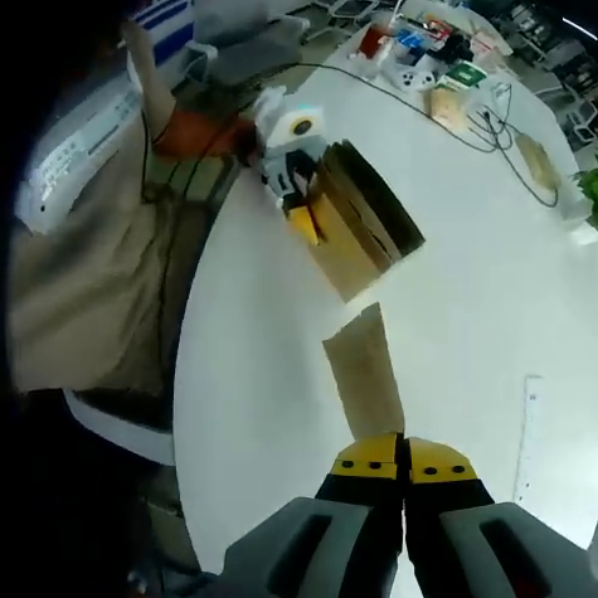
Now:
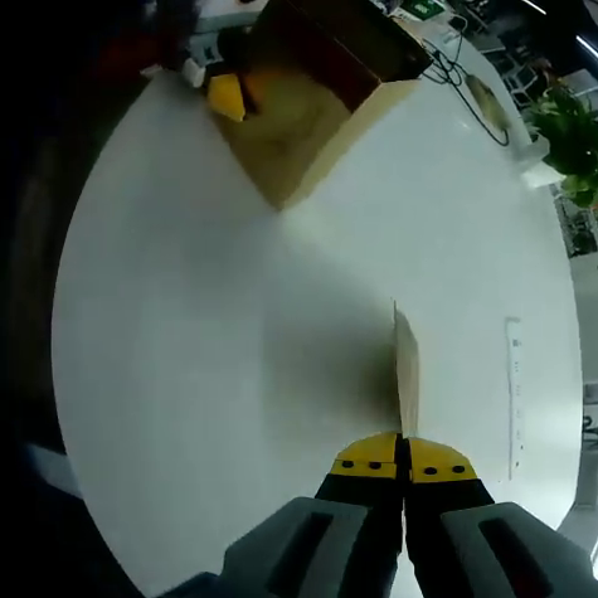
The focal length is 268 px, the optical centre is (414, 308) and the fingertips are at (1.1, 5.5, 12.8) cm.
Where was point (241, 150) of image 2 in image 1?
[317, 256]
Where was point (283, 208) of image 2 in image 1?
[350, 299]
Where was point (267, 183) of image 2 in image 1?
[337, 283]
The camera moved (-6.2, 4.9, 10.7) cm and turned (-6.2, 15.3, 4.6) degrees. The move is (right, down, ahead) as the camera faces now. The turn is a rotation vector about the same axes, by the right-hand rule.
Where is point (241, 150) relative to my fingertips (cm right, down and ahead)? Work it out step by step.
In image 1: (317, 256)
Lens distortion: too large to triangulate
Depth by eye ≈ 16.0 cm
Right of the camera ≈ -14.6 cm
Down from the camera ≈ -13.3 cm
Offset = (right, down, depth) - fingertips = (-14.6, -13.3, 16.0) - (1.1, 5.5, 12.8) = (-15.7, -18.8, 3.2) cm
Would the fingertips close on that exact spot? no
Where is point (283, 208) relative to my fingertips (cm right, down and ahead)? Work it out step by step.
In image 1: (350, 299)
Lens distortion: too large to triangulate
Depth by eye ≈ 19.2 cm
Right of the camera ≈ -10.8 cm
Down from the camera ≈ -8.3 cm
Offset = (right, down, depth) - fingertips = (-10.8, -8.3, 19.2) - (1.1, 5.5, 12.8) = (-11.9, -13.8, 6.4) cm
Would the fingertips close on that exact spot? no
